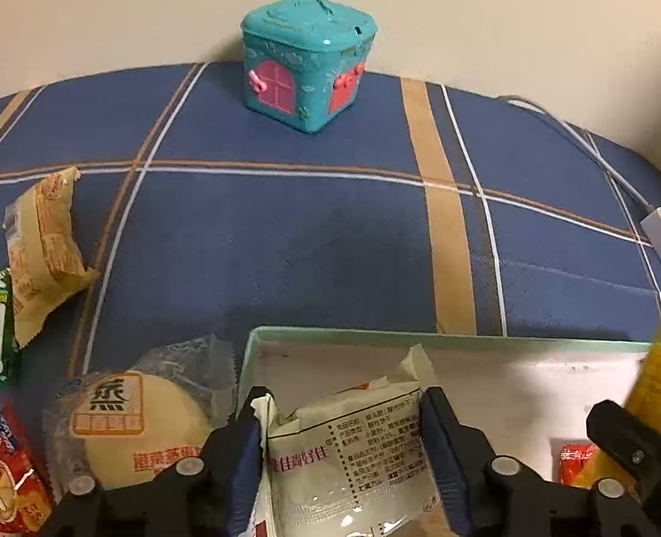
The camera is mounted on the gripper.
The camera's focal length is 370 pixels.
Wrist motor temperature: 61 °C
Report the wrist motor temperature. 61 °C
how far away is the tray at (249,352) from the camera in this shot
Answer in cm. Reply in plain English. From where the picture was taken, the tray at (249,352) is about 14.9 cm away.
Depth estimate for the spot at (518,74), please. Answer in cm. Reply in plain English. The camera sees the spot at (518,74) at a depth of 31.9 cm.
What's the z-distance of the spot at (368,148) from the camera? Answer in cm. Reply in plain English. The estimated depth of the spot at (368,148) from the camera is 26.3 cm.
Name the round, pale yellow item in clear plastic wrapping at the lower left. A packaged cake or bun
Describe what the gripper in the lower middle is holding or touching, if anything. The gripper has a whitish snack packet with printed text between its fingers.
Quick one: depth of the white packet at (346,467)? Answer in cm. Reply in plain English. The depth at the white packet at (346,467) is 9.8 cm.
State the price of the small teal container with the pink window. Can't tell from the photo
